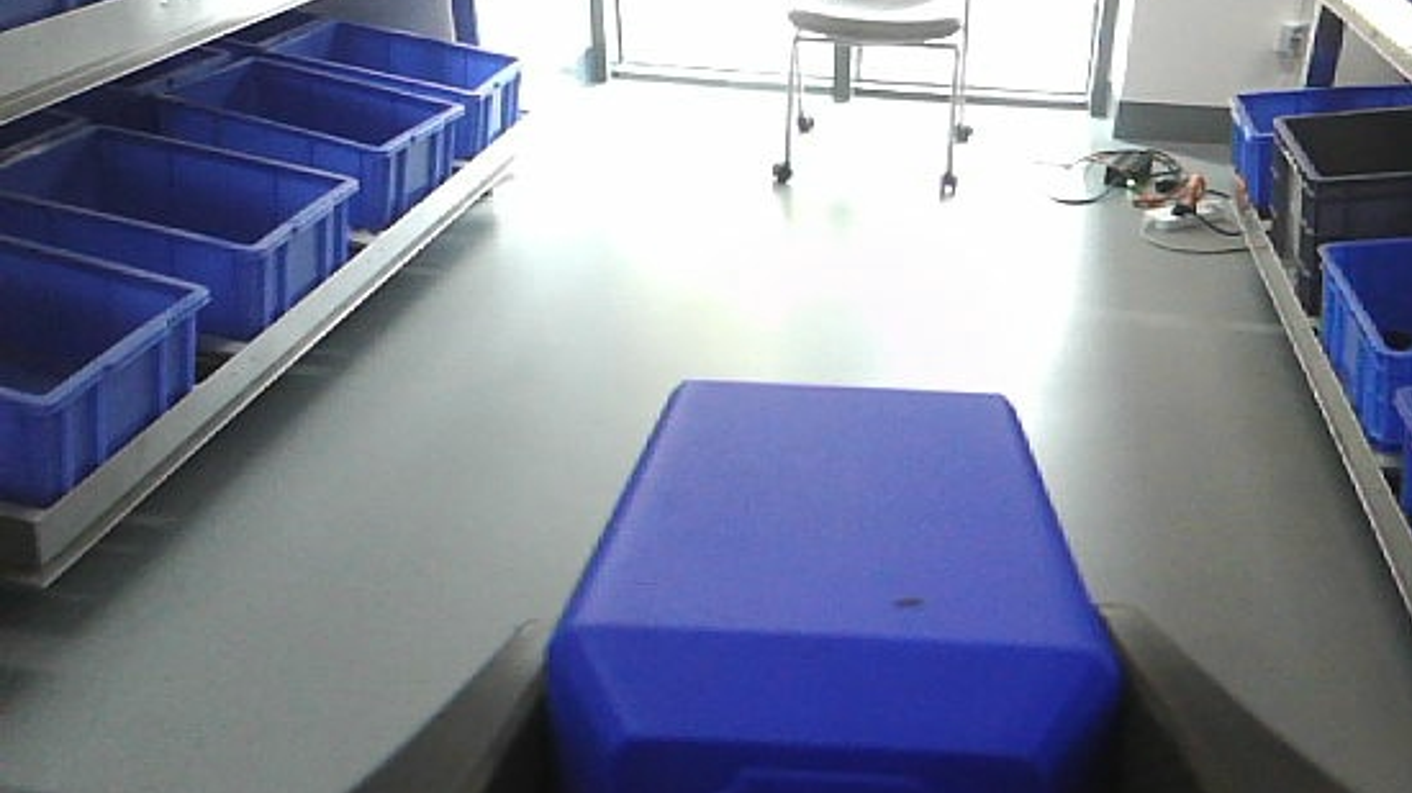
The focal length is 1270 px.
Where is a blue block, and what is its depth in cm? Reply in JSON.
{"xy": [838, 565], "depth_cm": 11.2}
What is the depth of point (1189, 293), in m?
2.814
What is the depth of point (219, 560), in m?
1.834
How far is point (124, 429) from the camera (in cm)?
166.6
